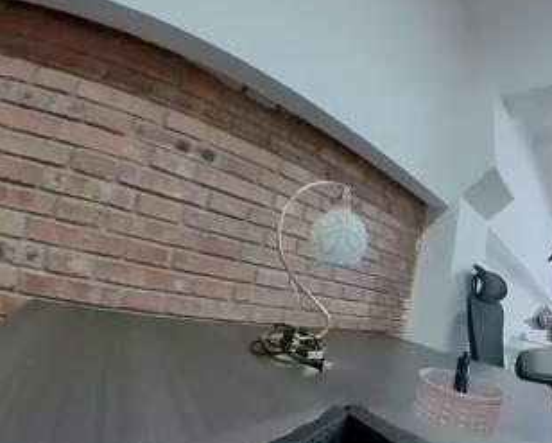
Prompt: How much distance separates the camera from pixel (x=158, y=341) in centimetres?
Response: 48.3 cm

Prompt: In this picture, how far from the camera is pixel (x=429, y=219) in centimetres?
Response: 123.4 cm

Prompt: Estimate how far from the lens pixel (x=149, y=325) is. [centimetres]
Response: 57.3 cm

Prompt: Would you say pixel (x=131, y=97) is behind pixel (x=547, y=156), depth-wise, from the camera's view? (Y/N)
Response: N

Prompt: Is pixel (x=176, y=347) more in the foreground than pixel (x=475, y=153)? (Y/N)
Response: Y

